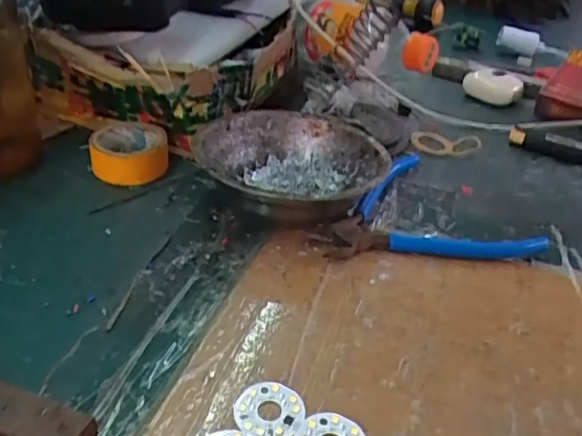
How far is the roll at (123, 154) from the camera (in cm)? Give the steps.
Endpoints: (89, 154), (168, 154)
Actual size ≈ 5.7 cm
Size in the image = 168 - 89 = 79 px
Focal length ≈ 590 px
Depth = focal length · actual size / size in the image = 590 · 5.7 / 79 = 42.6 cm
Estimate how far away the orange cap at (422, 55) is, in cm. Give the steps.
Endpoints: (420, 32), (420, 72)
Actual size ≈ 3.5 cm
Size in the image = 72 - 32 = 40 px
Depth = focal length · actual size / size in the image = 590 · 3.5 / 40 = 51.6 cm
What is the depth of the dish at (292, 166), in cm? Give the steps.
Endpoints: (192, 144), (387, 175)
Actual size ≈ 13.3 cm
Size in the image = √((387 - 192)² + (175 - 144)²) = 197 px
Depth = focal length · actual size / size in the image = 590 · 13.3 / 197 = 39.8 cm
